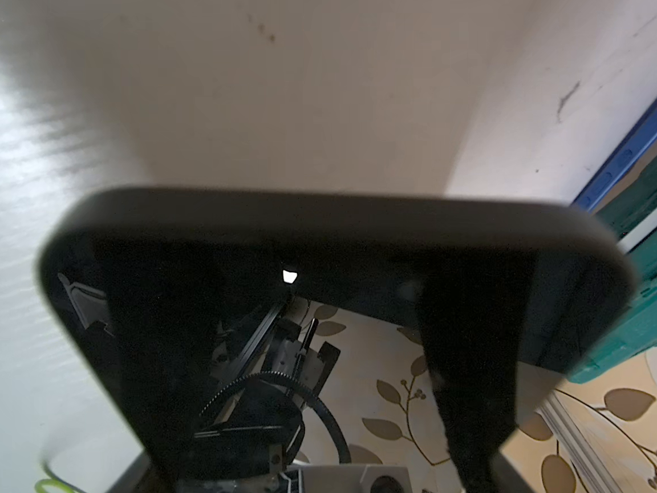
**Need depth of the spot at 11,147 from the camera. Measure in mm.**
70 millimeters

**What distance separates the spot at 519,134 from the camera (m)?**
0.13 meters

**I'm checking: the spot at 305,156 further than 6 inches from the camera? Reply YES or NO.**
NO

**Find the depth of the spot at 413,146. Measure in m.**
0.11 meters

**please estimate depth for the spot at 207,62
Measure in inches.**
3 inches

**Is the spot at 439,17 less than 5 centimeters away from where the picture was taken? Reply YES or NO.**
NO

